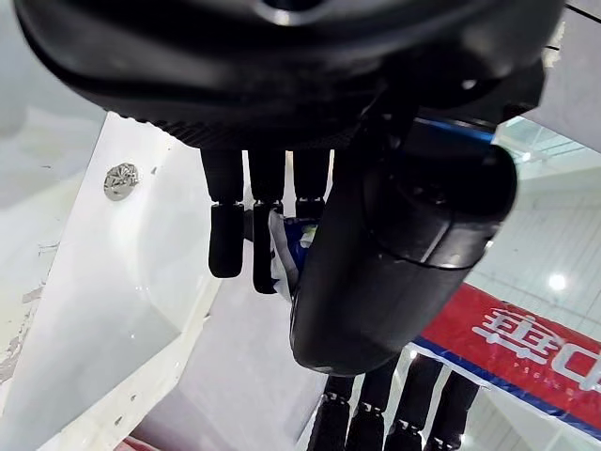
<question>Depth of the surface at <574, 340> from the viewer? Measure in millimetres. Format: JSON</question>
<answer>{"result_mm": 106}</answer>
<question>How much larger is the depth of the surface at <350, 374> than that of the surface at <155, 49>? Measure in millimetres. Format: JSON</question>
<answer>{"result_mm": 38}</answer>
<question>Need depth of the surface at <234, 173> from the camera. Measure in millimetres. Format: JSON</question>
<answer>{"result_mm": 124}</answer>
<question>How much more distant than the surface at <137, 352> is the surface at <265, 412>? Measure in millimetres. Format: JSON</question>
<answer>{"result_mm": 220}</answer>
